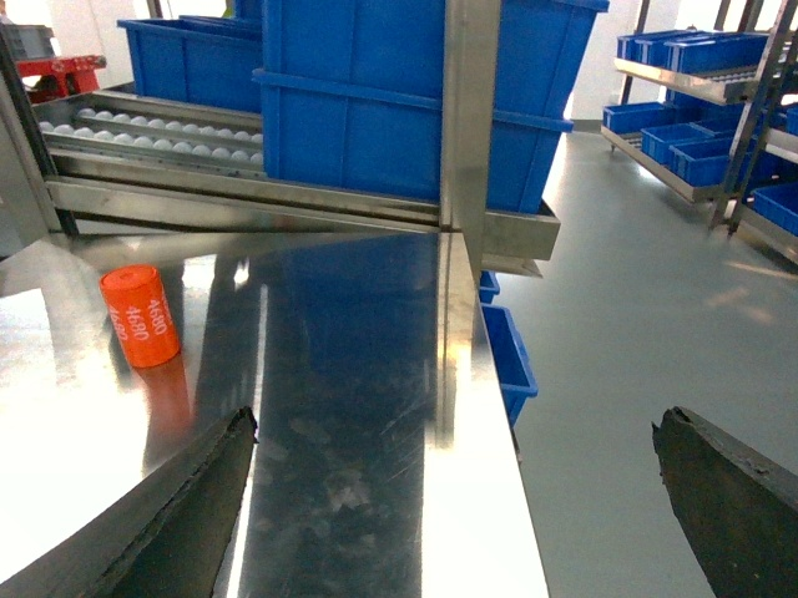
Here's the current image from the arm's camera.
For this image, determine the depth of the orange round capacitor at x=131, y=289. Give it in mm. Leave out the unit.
417
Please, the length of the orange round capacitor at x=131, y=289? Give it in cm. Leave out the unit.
9.2
